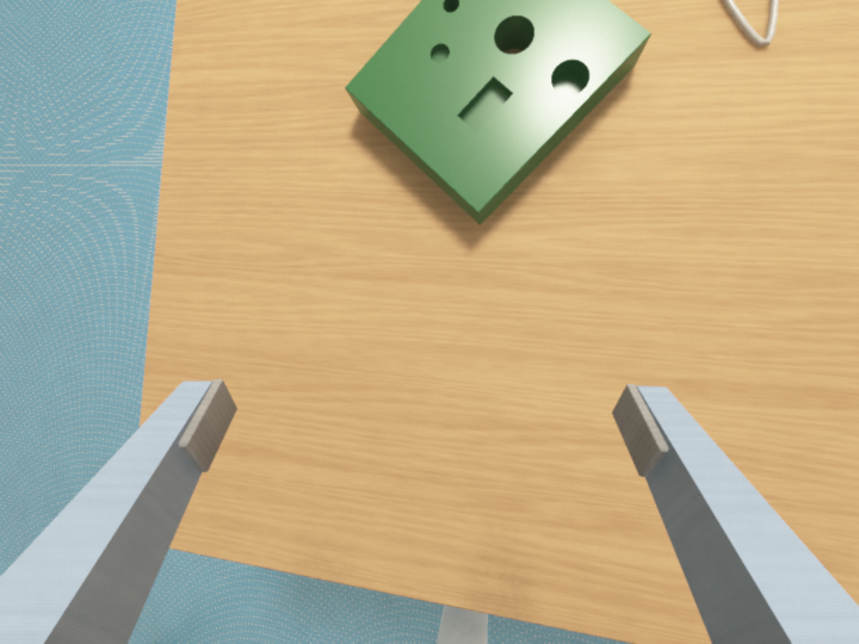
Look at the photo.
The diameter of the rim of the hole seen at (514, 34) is 1.0 inches.
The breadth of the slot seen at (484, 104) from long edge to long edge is 0.7 inches.
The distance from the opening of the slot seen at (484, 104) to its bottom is 0.3 inches.
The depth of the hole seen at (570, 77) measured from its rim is 0.5 inches.
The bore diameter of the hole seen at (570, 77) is 0.9 inches.
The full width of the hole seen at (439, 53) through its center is 0.5 inches.
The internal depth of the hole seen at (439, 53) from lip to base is 0.2 inches.
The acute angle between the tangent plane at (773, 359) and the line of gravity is 90 deg.
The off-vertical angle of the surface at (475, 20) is 90 deg.
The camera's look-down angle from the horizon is 80 deg.
